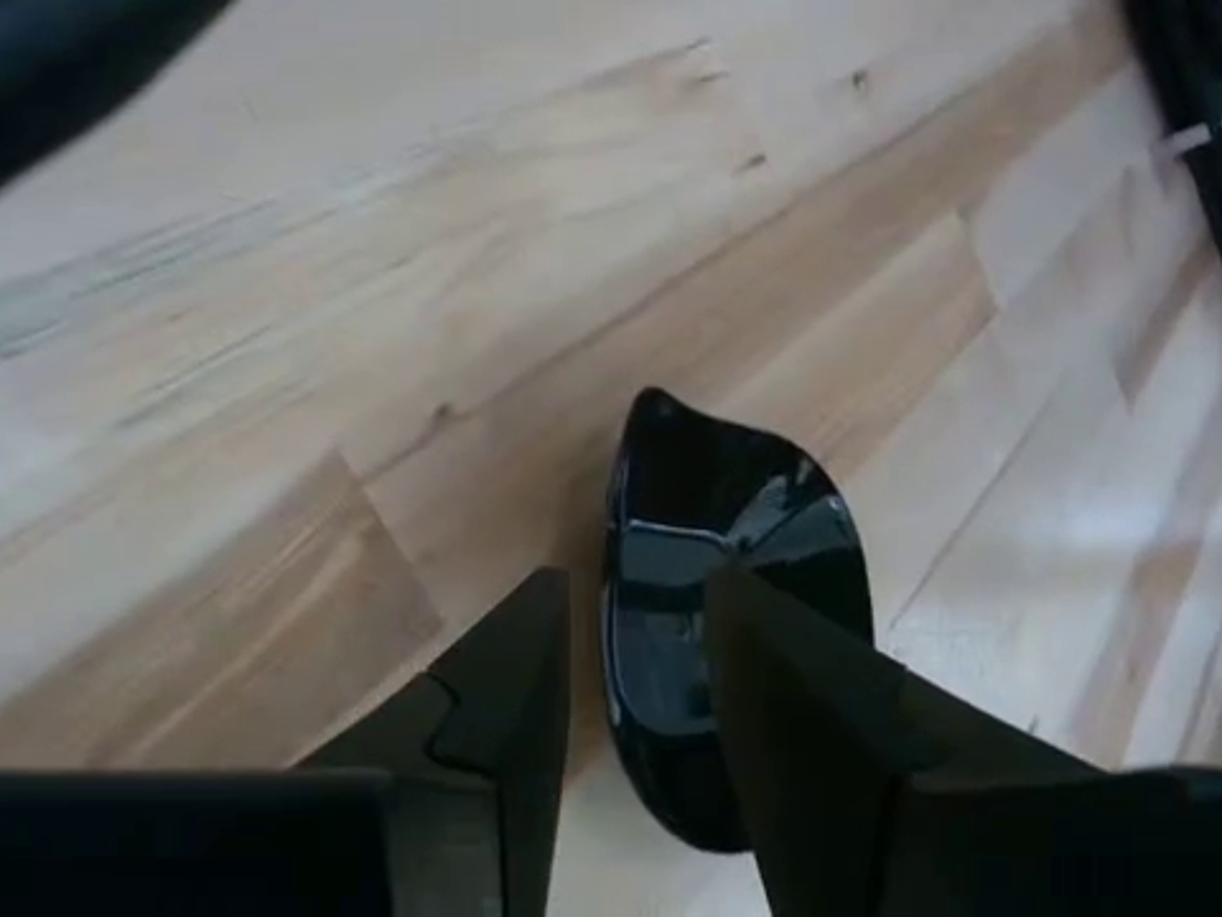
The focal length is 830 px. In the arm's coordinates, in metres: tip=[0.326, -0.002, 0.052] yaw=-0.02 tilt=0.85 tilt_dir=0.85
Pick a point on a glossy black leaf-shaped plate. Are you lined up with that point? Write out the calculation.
Glossy black leaf-shaped plate: at (724, 495)
Going straight down, the gripper lands at: (432, 635)
Offset right in the image ≈ 0.057 m
Offset up in the image ≈ 0.031 m
Image right, in the arm's axes = (cos(yaw), sin(yaw)) = (cos(-0.02), sin(-0.02)) = (1.000, -0.020)
Image up, in the arm's axes = (-sin(yaw), cos(yaw)) = (0.020, 1.000)
Move = offset right × image right + offset up × image up = 0.057 × (1.000, -0.020) + 0.031 × (0.020, 1.000) = (0.058, 0.030) m
Target = tip + move = (0.326, -0.002) + (0.058, 0.030) = (0.384, 0.028) m
Distance to move = √(0.058² + 0.030²) = 0.065 m
Lined up (within 0.02 m)? 0.065 ≥ 0.02, so no
